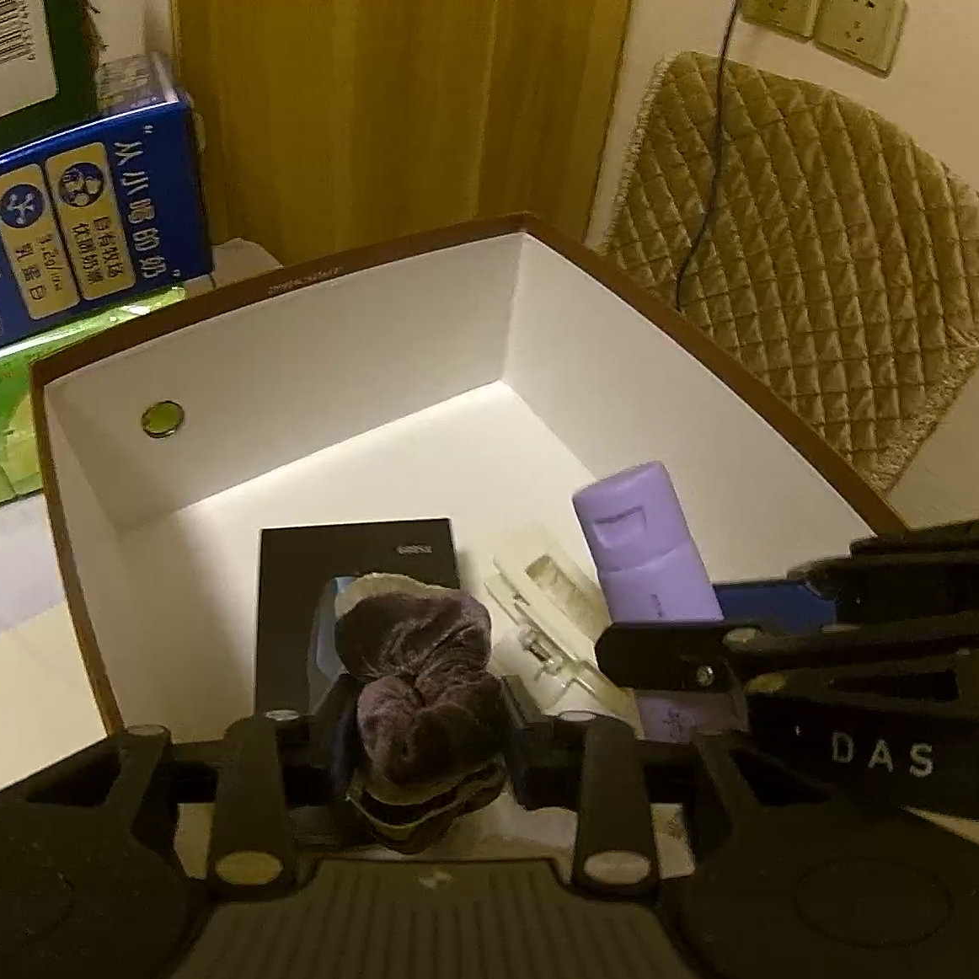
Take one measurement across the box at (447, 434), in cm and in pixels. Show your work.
True size ≈ 16.3 cm
Edges: (392, 241), (487, 572)
Size in pixels = √((487 - 392)² + (572 - 241)²) = 344 px
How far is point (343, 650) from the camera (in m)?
0.15
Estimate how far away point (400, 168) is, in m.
0.54
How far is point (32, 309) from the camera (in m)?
0.24
